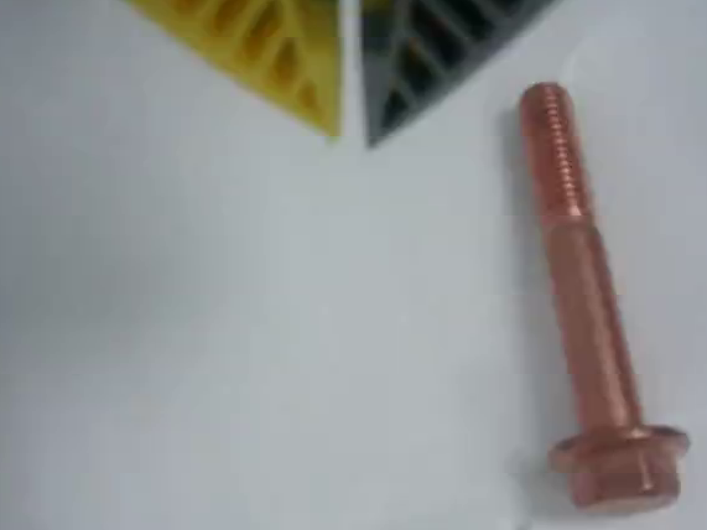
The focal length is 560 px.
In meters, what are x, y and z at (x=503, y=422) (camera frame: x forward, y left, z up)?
(0.232, -0.061, -0.065)

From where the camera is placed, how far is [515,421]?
0.762 ft

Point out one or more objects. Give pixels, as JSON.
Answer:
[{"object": "bolt", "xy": [589, 311]}]

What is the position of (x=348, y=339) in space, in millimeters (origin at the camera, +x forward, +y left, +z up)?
(218, 2, -29)

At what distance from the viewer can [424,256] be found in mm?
218

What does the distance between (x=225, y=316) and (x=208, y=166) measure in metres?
0.056

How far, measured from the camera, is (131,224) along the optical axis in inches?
8.00

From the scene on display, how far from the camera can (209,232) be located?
8.13 inches

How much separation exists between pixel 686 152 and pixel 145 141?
20.8cm

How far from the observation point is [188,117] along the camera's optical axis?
0.656 ft

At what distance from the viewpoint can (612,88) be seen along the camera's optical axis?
8.54 inches

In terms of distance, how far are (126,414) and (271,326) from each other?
64mm

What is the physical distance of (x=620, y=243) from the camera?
0.743 ft

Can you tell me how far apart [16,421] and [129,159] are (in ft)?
0.349

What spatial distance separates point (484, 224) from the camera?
0.718 ft
